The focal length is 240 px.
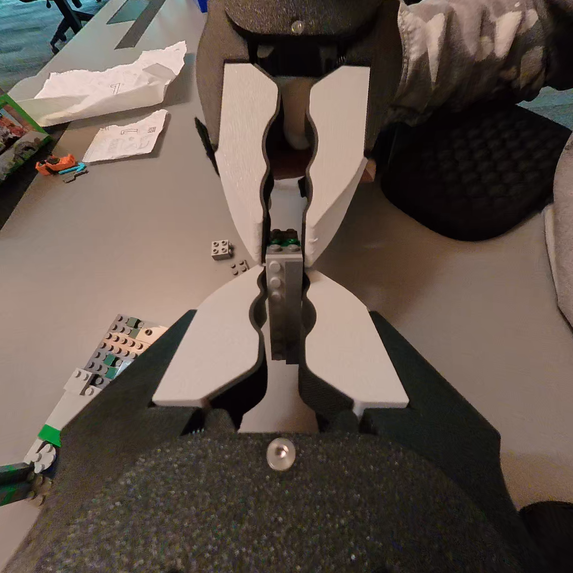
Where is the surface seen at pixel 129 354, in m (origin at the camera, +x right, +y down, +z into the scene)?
(-0.127, 0.055, 0.195)

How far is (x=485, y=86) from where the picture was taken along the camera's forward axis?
23.4cm

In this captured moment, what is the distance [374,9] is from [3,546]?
1.175ft

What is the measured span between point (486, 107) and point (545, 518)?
34.3cm

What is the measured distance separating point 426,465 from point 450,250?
209 mm

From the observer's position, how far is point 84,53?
0.537m

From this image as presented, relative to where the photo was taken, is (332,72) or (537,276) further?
(537,276)

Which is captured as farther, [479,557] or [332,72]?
[332,72]

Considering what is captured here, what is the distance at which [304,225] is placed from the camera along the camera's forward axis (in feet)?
0.365

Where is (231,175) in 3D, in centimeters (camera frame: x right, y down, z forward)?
(-2.6, -5.1, 11.2)

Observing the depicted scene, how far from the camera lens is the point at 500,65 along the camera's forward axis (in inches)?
8.70

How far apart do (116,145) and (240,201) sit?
0.336 metres

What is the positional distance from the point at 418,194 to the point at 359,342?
0.646 ft

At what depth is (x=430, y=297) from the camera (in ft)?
0.634

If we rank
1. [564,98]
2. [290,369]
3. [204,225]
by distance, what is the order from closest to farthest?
[290,369] → [204,225] → [564,98]

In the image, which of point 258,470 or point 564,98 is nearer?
point 258,470

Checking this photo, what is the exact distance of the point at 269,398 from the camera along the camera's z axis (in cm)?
17.3

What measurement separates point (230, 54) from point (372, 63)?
6.6 cm

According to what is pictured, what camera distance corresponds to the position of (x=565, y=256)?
178 mm

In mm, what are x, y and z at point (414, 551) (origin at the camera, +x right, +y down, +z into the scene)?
(20, 42, 38)

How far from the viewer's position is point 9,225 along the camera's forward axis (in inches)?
11.24

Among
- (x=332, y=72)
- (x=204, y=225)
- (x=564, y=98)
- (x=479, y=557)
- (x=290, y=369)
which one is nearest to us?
(x=479, y=557)

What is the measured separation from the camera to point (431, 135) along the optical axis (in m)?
0.249
